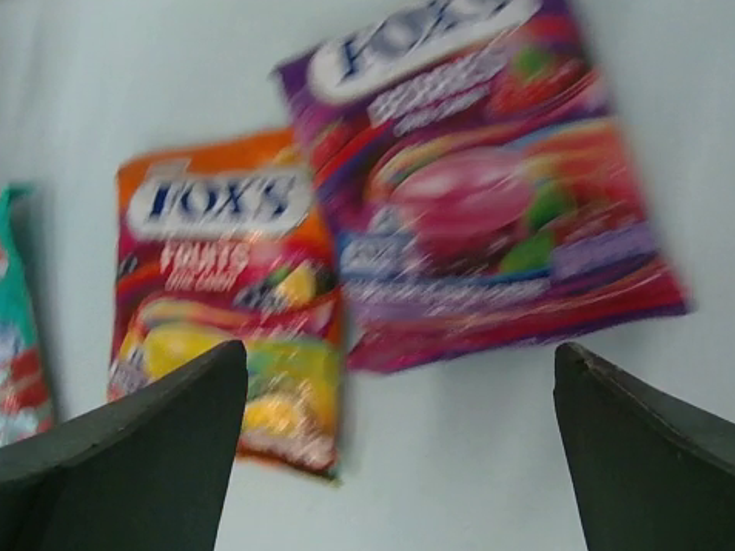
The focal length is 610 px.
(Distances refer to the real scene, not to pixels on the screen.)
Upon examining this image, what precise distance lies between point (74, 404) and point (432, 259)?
23.5 centimetres

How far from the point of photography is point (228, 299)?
272 millimetres

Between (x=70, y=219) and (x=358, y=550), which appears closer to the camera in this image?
(x=358, y=550)

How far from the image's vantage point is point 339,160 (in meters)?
0.251

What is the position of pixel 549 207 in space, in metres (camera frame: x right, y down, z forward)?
(0.069, -0.026, 0.225)

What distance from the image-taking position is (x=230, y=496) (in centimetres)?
29.6

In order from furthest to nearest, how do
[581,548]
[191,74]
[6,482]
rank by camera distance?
[191,74], [581,548], [6,482]

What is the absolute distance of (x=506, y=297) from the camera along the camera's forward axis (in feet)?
0.742

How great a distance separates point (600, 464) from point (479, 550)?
15.3 cm

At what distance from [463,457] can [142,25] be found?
29.6cm

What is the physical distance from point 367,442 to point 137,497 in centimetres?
18.5

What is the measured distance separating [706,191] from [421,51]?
4.87 inches

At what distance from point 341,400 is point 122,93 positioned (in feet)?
0.729

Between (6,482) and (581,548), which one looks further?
(581,548)

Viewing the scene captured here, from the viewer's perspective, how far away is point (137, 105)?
34.9 centimetres

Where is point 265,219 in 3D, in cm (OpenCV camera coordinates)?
(-4.5, -2.5, 27.5)

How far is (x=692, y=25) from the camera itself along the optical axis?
0.227 m

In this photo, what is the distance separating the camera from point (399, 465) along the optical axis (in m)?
0.261

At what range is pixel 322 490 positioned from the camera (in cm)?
27.6

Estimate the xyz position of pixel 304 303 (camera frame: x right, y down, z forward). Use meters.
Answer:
(-0.027, 0.012, 0.263)

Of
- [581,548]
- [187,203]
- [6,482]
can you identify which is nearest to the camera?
[6,482]

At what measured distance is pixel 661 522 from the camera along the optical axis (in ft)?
0.275

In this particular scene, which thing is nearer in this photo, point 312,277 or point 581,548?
point 581,548
